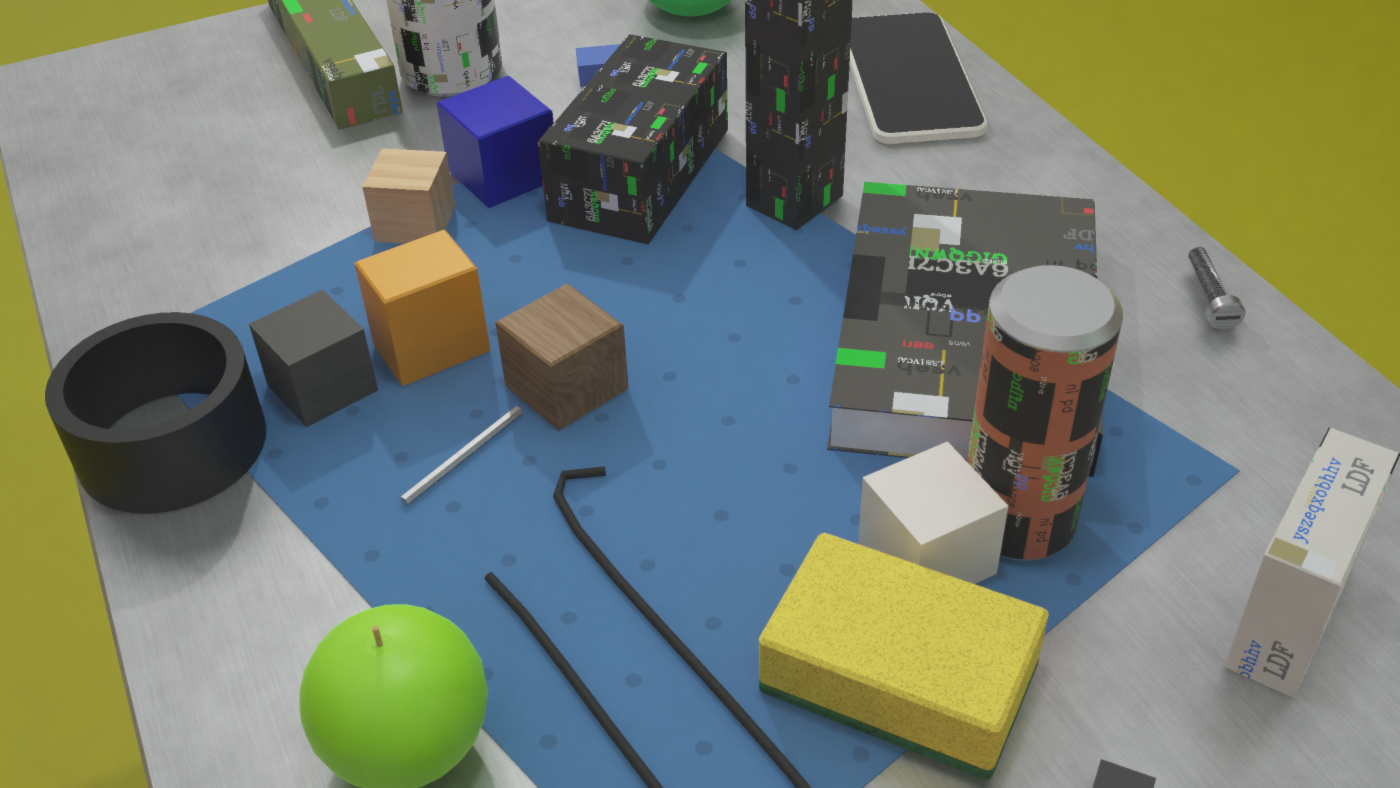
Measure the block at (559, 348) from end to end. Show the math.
Physical span ≈ 6.1 cm
Edge pixels: (532, 302), (595, 407)
Span in the image = √((595 - 532)² + (407 - 302)²) = 122 px
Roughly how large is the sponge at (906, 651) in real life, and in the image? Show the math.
Physical span ≈ 10.4 cm
Edge pixels: (780, 602), (1023, 698)
Span in the image = √((1023 - 780)² + (698 - 602)²) = 261 px
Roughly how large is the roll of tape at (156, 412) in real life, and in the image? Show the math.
Physical span ≈ 8.9 cm
Edge pixels: (63, 444), (252, 381)
Span in the image = √((252 - 63)² + (444 - 381)²) = 199 px
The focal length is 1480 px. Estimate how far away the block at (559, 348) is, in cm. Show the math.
Depth = focal length × physical span / span in the image = 1480 × 6.1 / 122 = 74.0 cm
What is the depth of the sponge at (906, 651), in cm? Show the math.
Depth = focal length × physical span / span in the image = 1480 × 10.4 / 261 = 59.0 cm
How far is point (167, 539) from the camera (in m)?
0.697
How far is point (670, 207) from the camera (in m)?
0.871
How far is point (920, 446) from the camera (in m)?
0.719
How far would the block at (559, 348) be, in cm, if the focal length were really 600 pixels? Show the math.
Depth = focal length × physical span / span in the image = 600 × 6.1 / 122 = 30.0 cm
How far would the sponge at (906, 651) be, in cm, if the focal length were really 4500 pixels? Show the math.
Depth = focal length × physical span / span in the image = 4500 × 10.4 / 261 = 179.3 cm
